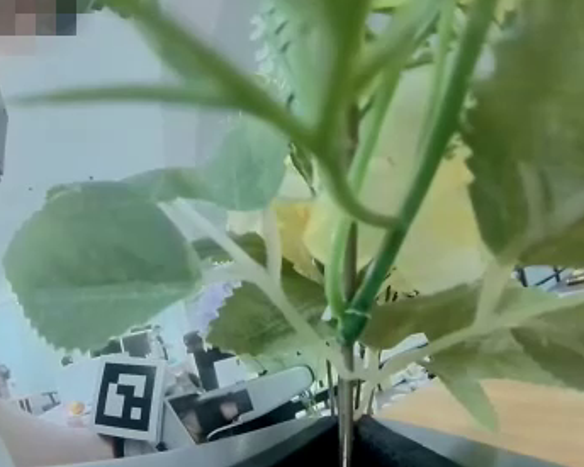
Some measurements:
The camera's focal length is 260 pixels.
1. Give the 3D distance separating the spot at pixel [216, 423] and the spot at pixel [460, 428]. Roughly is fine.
14 inches
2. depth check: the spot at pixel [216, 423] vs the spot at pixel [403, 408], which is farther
The spot at pixel [403, 408]
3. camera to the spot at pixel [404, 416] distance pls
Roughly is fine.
14 inches
